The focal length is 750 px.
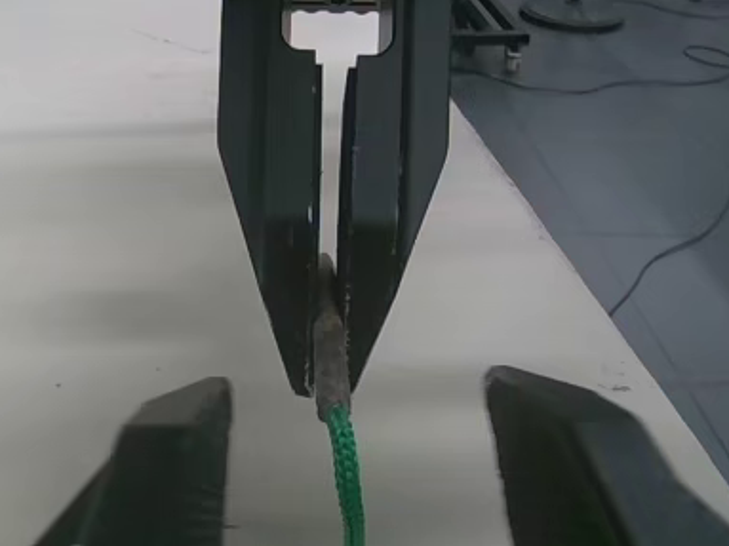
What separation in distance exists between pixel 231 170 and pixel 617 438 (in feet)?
0.212

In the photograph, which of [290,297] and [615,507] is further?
[290,297]

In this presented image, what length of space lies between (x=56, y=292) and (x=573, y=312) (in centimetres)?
13.7

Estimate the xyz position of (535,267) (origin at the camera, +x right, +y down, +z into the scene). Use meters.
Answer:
(0.048, -0.001, 0.218)

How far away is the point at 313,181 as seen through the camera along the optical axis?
10.7 cm

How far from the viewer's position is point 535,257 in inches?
8.74

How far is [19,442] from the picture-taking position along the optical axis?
0.150 m

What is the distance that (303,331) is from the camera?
109 mm

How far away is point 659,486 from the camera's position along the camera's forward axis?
68 millimetres

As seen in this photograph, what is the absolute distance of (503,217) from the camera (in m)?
0.240

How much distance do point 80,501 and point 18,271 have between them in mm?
156

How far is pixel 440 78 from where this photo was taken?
0.379 ft

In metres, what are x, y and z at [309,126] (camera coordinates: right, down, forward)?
(-0.008, -0.021, 0.109)

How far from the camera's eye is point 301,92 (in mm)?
110

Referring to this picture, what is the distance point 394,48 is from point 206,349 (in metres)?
0.091

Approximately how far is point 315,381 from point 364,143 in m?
0.035

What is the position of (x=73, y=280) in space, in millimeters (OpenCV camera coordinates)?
(-80, 2, 200)

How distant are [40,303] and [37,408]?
1.57 inches

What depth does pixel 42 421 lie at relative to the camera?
0.156 m
